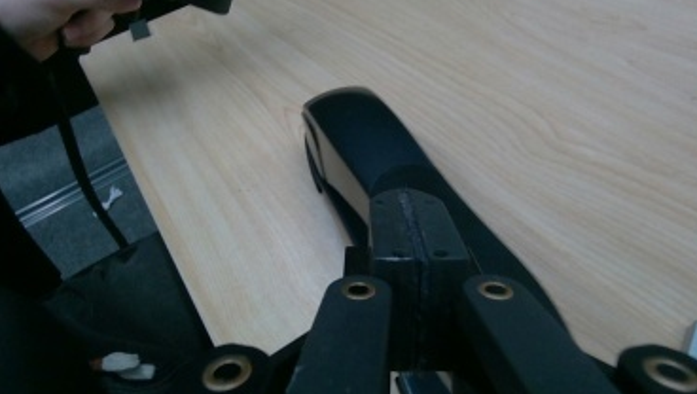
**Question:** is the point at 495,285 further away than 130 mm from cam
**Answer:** No

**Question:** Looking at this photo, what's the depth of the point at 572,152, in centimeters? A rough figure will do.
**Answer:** Around 26 cm

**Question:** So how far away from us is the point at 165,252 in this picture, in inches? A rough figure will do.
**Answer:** Around 15 in

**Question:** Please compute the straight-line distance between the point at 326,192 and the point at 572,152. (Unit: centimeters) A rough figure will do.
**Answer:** Around 16 cm

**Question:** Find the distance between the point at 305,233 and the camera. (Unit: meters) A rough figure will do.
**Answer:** Around 0.26 m

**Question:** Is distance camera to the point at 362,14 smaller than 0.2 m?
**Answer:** No

